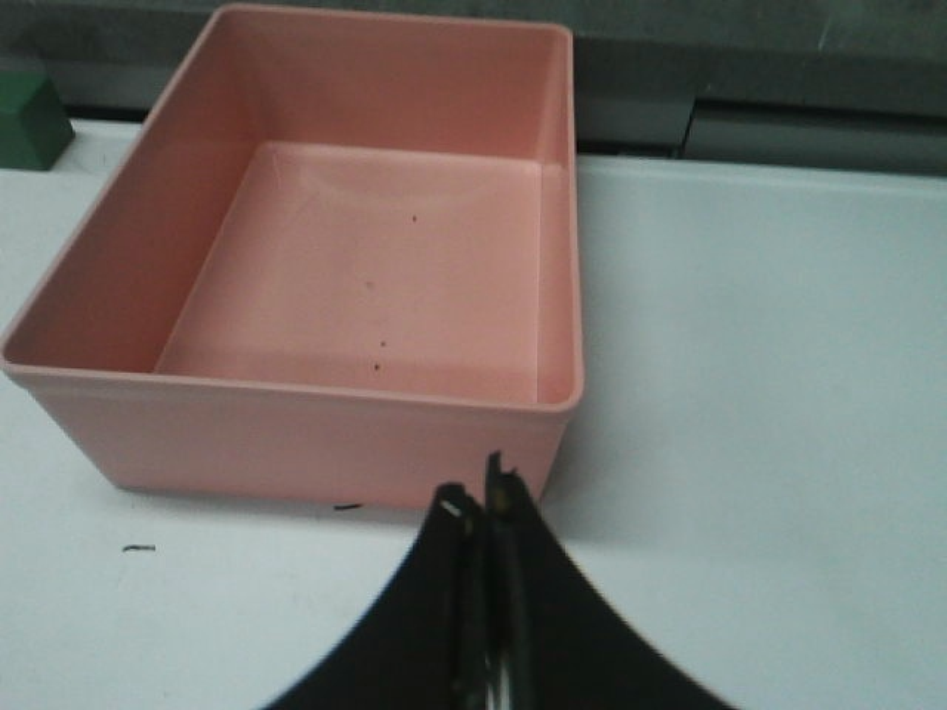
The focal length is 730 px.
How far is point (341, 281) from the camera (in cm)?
47.1
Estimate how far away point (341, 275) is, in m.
0.474
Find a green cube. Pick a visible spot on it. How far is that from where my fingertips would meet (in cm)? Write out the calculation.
Where the fingertips would meet: pixel (487, 537), depth ≈ 11.7 cm
Green cube: pixel (37, 133), depth ≈ 52.8 cm
Ahead = object depth - fingertip depth = 52.8 - 11.7 = 41.1 cm
Right of the fingertips ≈ -31.2 cm
Down from the fingertips ≈ -17.8 cm
Distance = √(ahead² + right² + down²) = √(41.1² + (-31.2)² + (-17.8)²) = 54.6 cm
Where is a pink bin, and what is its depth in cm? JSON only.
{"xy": [314, 296], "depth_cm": 46.1}
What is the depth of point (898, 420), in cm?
41.4
